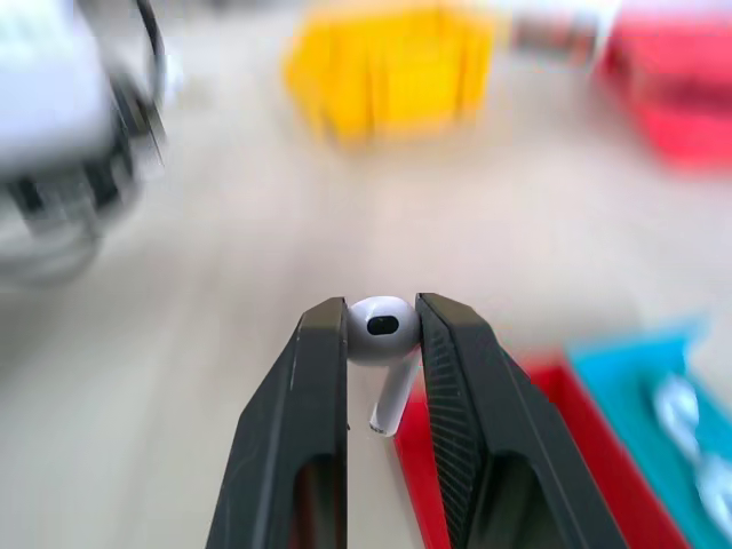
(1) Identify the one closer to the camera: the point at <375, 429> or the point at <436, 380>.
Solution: The point at <436, 380>.
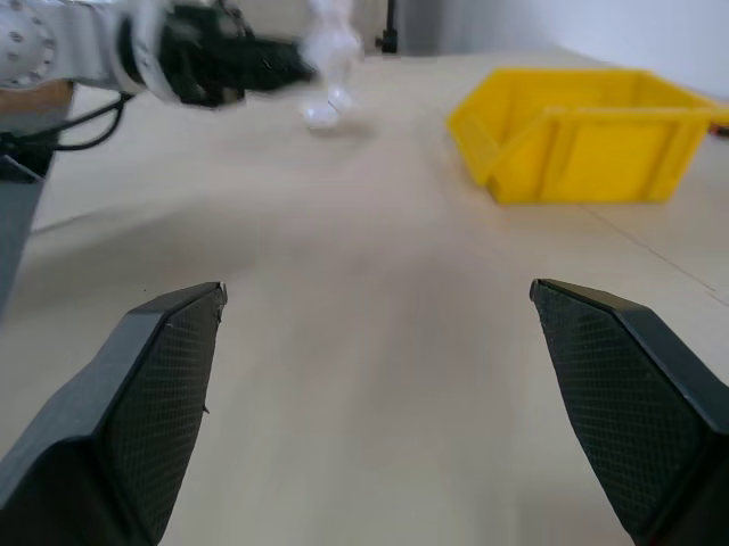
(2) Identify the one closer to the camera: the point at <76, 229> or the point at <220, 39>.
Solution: The point at <220, 39>.
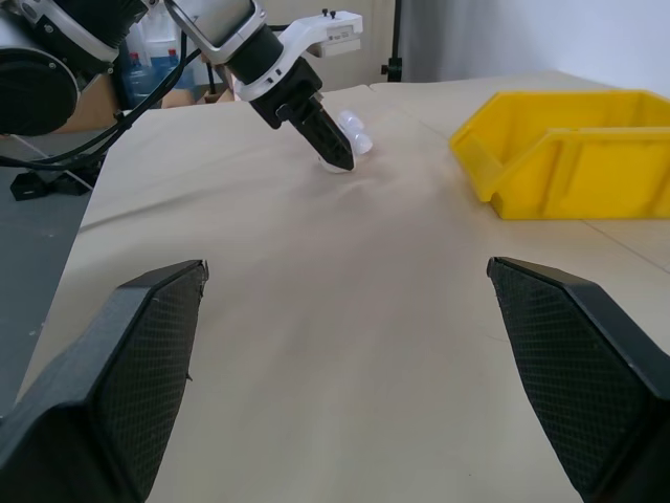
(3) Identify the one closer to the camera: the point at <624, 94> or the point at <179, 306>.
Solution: The point at <179, 306>.
